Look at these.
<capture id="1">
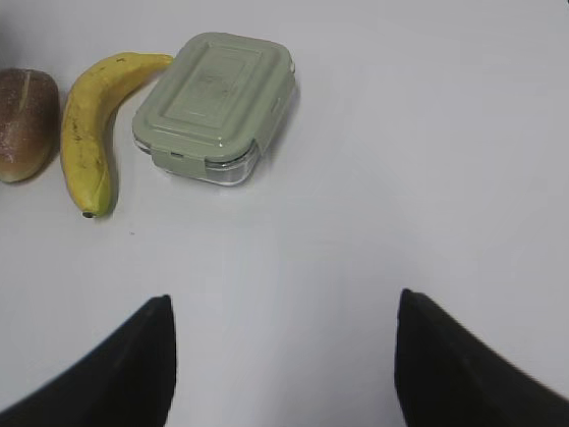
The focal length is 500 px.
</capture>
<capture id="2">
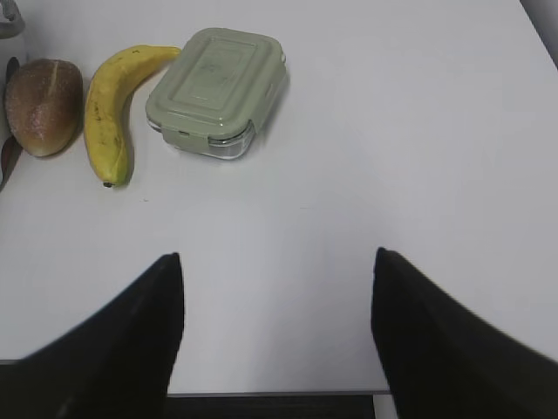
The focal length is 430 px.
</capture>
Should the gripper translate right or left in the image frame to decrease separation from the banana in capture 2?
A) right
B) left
B)
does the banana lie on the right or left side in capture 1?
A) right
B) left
B)
